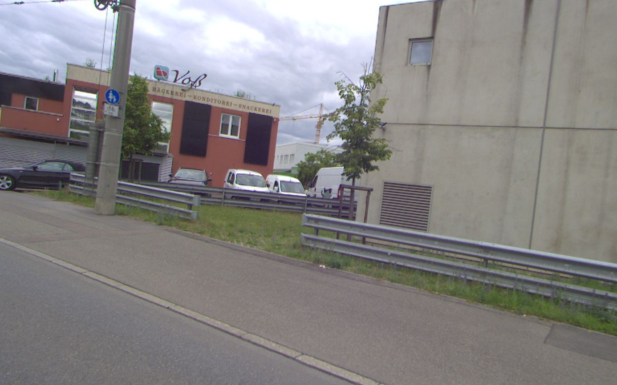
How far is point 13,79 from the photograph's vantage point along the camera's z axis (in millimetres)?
34393

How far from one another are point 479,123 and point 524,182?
2026 millimetres

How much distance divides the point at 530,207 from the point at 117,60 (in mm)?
12217

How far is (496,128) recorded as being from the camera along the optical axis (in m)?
11.9

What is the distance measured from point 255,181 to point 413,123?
465 inches

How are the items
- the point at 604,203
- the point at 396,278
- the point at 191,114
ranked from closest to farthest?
the point at 396,278 → the point at 604,203 → the point at 191,114

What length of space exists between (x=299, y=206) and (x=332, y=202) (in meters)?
1.78

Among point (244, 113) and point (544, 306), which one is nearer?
point (544, 306)

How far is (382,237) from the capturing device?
9.24 m

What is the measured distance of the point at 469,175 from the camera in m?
12.3

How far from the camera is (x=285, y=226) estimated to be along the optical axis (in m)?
15.7

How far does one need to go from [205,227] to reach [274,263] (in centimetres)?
417

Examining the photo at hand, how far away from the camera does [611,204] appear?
33.9ft

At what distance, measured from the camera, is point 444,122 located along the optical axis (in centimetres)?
1277

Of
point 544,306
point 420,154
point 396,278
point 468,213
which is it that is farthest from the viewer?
point 420,154

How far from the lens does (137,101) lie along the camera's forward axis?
701 inches

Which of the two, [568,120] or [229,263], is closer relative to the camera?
[229,263]

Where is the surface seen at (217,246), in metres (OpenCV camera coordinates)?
(-1.98, 1.16, 9.78)

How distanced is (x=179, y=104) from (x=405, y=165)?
20.9 meters

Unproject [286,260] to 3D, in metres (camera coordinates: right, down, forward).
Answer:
(-0.45, 1.35, 9.05)

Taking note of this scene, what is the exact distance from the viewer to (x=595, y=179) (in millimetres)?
10530

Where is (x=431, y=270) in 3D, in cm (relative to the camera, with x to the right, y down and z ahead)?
(244, 148, 854)

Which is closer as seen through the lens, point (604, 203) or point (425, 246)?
point (425, 246)
